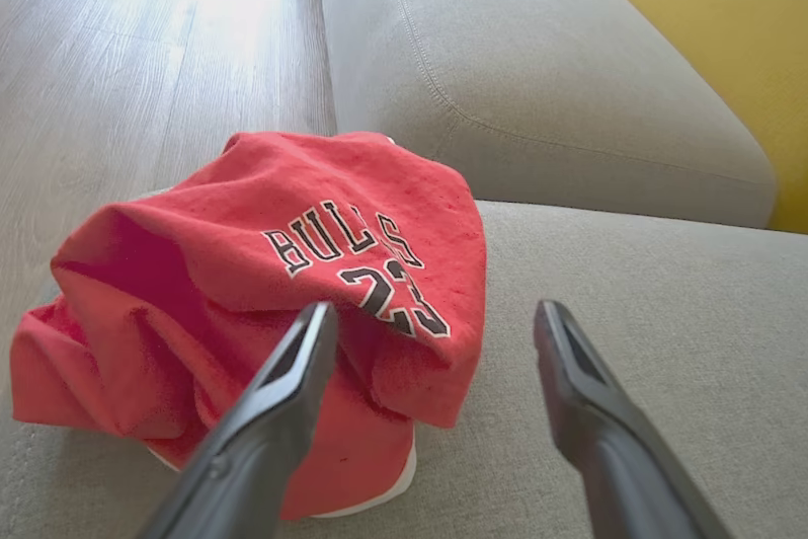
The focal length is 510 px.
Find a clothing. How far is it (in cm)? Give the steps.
Pixel: (311, 219)
Endpoints: (75, 231), (471, 377)
Span in pixels = √((471 − 75)² + (377 − 231)²) = 422 px
Physical span ≈ 15.0 cm
Distance = focal length × physical span / span in pixels = 510 × 15.0 / 422 = 18.1 cm
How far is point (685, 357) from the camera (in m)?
0.34
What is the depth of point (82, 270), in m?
0.18
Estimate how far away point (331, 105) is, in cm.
109.0
